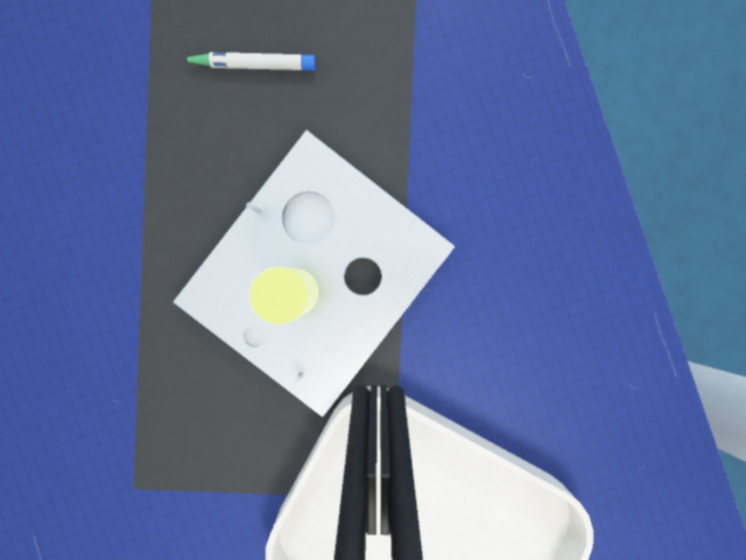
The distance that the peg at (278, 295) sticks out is 58 millimeters.
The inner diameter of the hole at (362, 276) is 30 millimeters.
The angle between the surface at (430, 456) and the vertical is 90°.
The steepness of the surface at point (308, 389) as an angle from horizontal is 0°.
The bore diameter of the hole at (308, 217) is 42 millimeters.
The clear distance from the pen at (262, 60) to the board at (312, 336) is 51 millimeters.
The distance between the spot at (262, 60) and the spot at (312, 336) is 220 millimeters.
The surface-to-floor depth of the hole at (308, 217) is 10 millimeters.
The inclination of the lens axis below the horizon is 89°.
